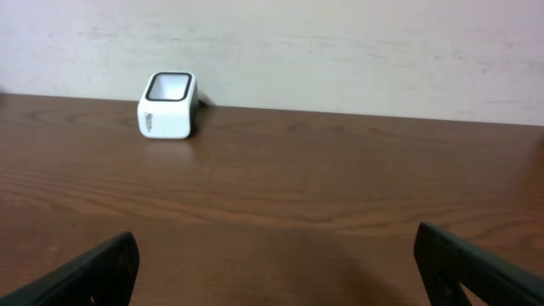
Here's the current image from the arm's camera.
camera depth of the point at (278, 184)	38.8 cm.
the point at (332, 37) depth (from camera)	53.1 cm.
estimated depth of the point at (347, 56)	54.6 cm.
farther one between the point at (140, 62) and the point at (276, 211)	The point at (140, 62).
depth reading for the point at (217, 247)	29.2 cm.
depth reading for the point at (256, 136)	50.4 cm.
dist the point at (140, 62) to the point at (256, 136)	31.1 cm.
